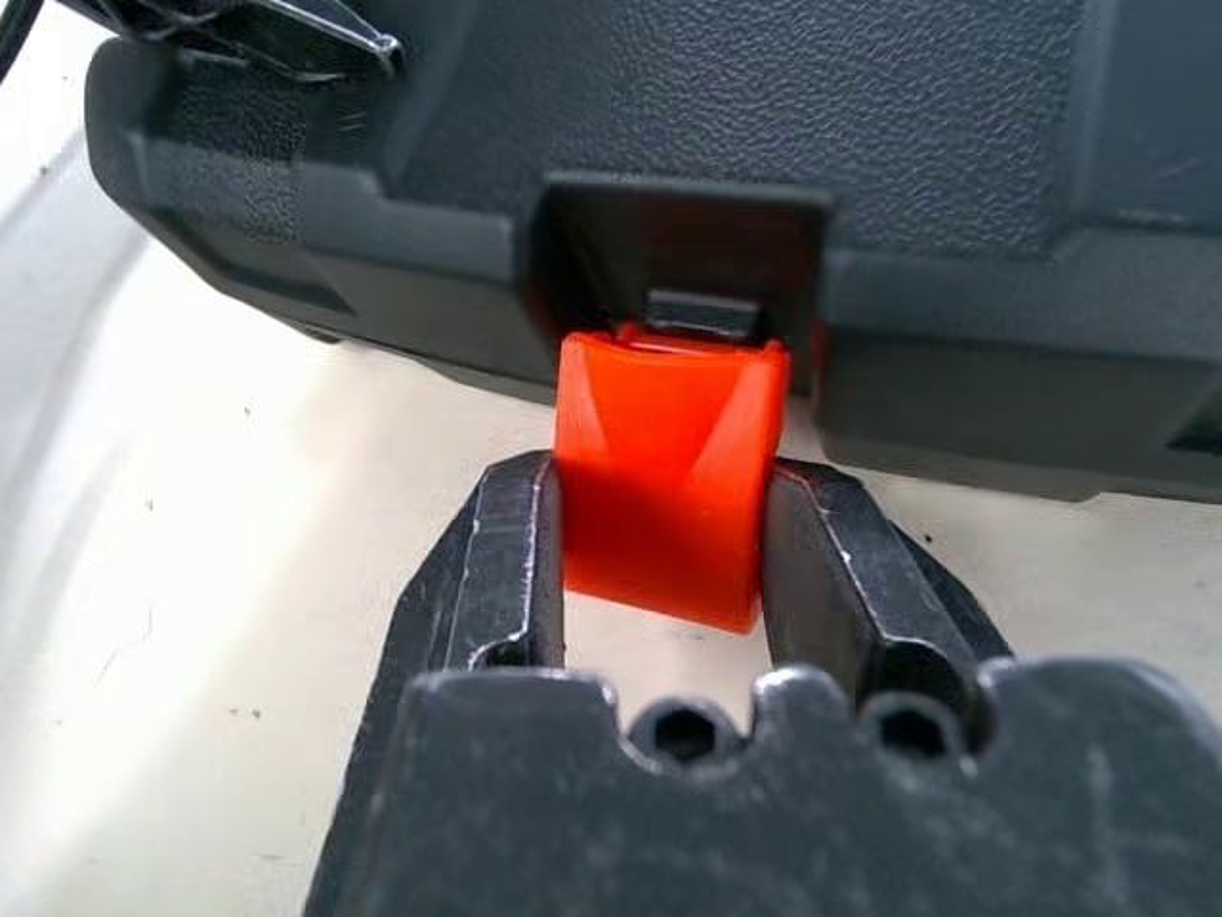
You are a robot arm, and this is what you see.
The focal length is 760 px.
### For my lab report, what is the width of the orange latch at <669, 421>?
28 mm

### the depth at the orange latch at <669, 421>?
97 mm

